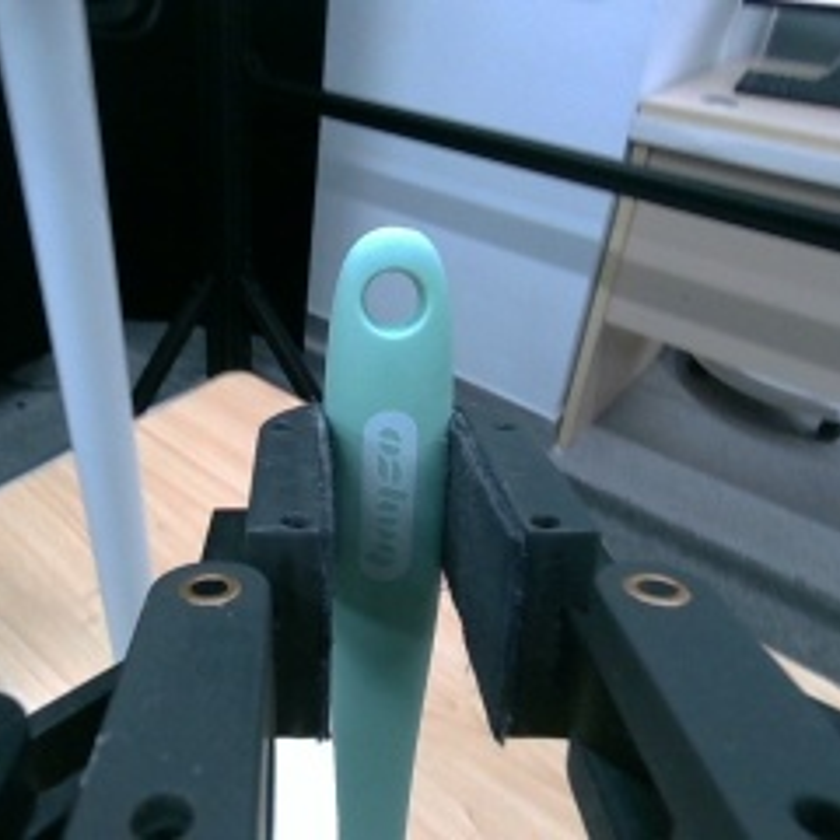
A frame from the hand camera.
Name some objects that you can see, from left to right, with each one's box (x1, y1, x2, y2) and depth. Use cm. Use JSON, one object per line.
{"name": "black tripod stand", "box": [133, 0, 322, 413], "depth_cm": 169.8}
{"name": "black metal bar", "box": [200, 0, 252, 374], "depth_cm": 135.4}

